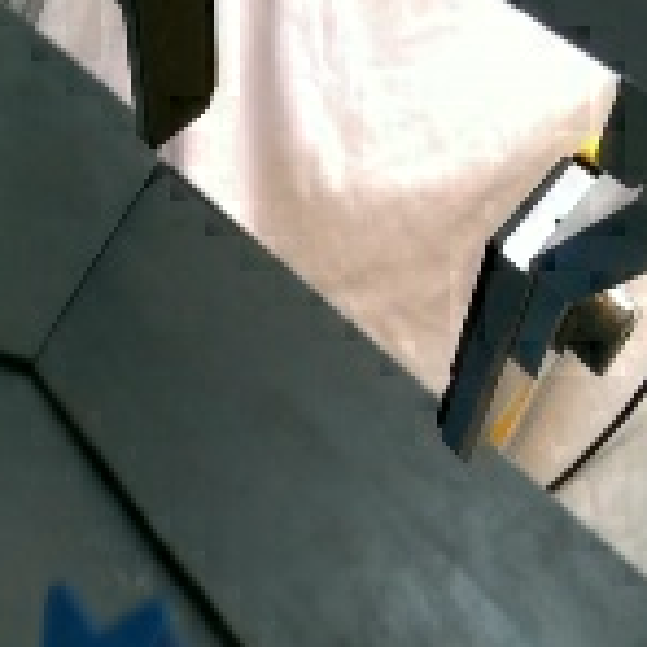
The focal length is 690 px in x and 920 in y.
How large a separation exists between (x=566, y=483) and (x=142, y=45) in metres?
0.455

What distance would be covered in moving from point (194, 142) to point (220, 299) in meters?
0.224

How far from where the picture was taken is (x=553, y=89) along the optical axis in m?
0.588

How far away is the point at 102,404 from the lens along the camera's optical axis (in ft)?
1.505

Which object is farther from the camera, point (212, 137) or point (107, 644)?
point (212, 137)

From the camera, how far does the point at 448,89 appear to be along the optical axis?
0.624 m

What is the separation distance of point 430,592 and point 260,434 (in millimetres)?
133

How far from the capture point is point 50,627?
14.3cm

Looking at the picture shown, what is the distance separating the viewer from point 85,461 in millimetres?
434

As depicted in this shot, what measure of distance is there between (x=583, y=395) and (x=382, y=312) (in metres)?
0.172

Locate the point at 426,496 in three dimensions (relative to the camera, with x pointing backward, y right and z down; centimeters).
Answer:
(-43.1, 6.3, 8.1)

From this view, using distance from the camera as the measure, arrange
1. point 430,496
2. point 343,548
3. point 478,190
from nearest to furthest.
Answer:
point 343,548 → point 430,496 → point 478,190

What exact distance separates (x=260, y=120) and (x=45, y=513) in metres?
0.408

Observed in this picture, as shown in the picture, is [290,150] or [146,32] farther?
[290,150]

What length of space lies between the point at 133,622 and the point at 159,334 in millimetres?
368

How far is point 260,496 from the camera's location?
422mm

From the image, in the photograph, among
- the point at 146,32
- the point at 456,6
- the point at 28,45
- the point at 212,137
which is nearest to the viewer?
the point at 146,32

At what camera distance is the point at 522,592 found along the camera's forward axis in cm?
39.6

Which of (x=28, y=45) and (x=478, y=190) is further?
(x=478, y=190)

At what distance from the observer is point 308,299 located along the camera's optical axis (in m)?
0.531

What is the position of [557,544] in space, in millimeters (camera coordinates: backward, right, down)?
(-419, 140, 100)

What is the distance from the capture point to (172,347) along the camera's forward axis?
494 mm

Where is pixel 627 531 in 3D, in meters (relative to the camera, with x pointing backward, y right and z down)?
(-0.466, 0.201, 0.104)
